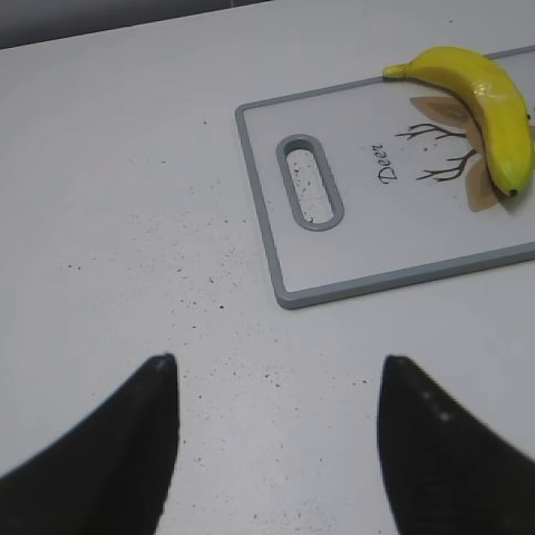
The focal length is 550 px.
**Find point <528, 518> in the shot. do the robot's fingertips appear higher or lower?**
The robot's fingertips are higher in the shot.

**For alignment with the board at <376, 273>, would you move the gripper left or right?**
Hmm, right.

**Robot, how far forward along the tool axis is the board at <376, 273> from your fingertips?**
10.0 inches forward.

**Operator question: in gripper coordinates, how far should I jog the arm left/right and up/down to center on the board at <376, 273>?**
You'd move 2.8 inches right and 3.0 inches down.

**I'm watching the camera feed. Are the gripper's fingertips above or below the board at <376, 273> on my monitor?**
In the 2D image, the gripper's fingertips are below the board at <376, 273>.

